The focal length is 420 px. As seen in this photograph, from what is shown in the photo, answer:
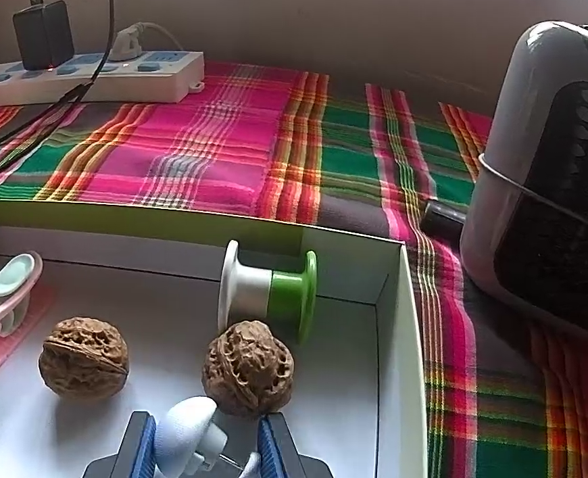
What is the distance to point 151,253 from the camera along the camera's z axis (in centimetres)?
15.9

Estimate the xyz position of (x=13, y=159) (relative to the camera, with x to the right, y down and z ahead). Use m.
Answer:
(-0.187, -0.065, 0.237)

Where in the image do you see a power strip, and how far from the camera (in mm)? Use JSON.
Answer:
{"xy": [85, 77], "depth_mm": 305}

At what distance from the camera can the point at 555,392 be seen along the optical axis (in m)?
0.151

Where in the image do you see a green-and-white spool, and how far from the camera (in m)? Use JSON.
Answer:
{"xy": [267, 290], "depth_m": 0.135}

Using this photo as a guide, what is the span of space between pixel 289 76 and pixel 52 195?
0.263 meters

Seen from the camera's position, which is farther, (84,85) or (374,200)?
(84,85)

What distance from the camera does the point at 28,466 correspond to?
3.85 inches

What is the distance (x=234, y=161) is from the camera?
24.8 cm

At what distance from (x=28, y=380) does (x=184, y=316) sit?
0.213 ft

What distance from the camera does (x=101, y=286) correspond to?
158 millimetres

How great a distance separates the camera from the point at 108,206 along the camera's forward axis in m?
0.146

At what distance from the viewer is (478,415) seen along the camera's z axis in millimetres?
139

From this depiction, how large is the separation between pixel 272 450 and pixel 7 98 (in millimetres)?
396

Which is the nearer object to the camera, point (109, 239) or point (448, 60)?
point (109, 239)

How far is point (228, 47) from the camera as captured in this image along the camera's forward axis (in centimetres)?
44.1

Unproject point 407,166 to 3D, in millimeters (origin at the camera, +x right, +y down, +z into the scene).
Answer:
(78, -51, 276)

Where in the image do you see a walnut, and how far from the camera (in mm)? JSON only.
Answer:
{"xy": [249, 368], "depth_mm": 112}

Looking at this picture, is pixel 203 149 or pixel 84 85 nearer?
pixel 203 149

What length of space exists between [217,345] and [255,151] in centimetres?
16.6
